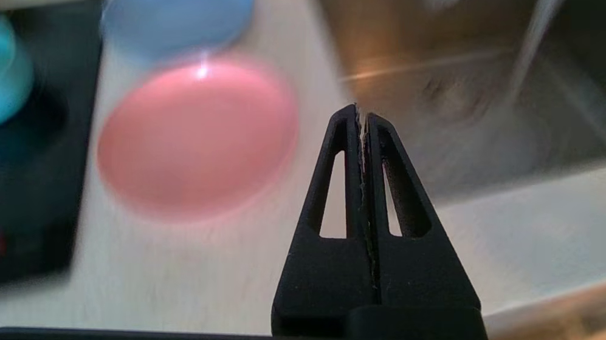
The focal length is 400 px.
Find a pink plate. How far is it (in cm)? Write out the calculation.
Position in the image: (197, 141)
Endpoints: (100, 170), (296, 110)
Size in pixels = √((296 - 100)² + (170 - 110)²) = 205 px
Real size ≈ 20.1 cm
Distance = focal length · real size / size in pixels = 400 · 20.1 / 205 = 39.2 cm
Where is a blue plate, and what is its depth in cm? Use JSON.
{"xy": [181, 12], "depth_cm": 55.6}
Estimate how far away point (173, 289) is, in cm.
33.1
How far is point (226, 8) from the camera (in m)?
0.553
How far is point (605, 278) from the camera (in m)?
0.328
